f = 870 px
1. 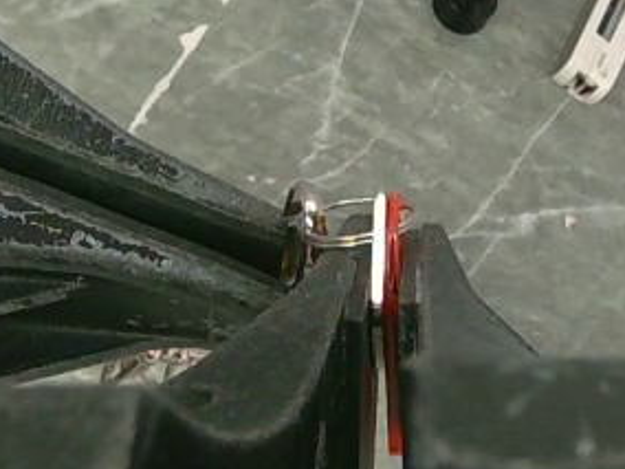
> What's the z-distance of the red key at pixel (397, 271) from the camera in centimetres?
around 11.6 cm
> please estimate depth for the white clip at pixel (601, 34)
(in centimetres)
around 57.5 cm
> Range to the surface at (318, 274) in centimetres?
around 11.6 cm
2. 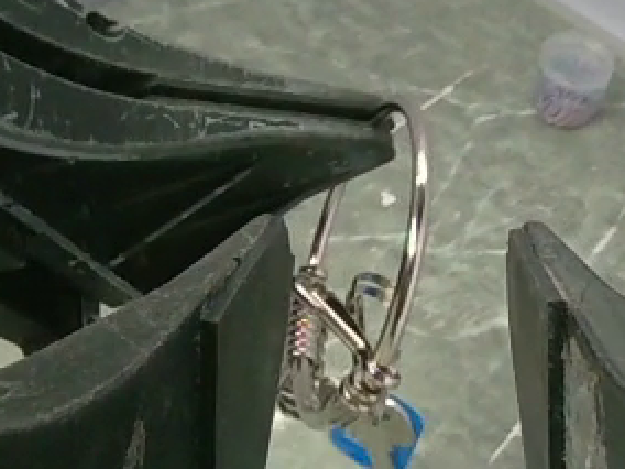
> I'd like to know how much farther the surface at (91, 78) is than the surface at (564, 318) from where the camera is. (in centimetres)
around 10.7 cm
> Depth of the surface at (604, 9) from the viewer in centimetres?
around 76.4 cm
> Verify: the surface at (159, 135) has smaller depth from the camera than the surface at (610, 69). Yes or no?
yes
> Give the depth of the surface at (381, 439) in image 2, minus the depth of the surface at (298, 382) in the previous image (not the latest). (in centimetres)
13.5 cm
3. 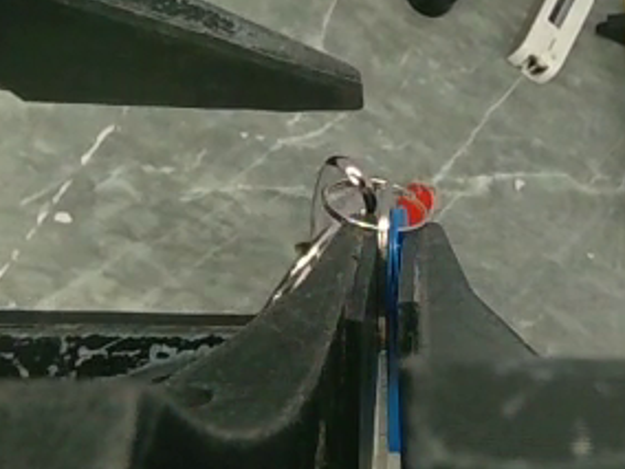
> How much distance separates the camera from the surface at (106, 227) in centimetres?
around 51.4 cm
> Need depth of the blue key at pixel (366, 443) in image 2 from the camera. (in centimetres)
around 21.9 cm
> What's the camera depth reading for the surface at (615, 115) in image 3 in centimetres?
around 68.5 cm
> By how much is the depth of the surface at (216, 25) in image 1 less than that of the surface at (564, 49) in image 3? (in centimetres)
12.8 cm
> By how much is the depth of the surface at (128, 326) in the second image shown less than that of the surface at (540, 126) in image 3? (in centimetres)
55.0 cm
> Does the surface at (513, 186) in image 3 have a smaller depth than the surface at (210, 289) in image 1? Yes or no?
no
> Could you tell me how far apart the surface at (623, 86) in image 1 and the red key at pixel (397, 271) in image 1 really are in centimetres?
around 54.2 cm
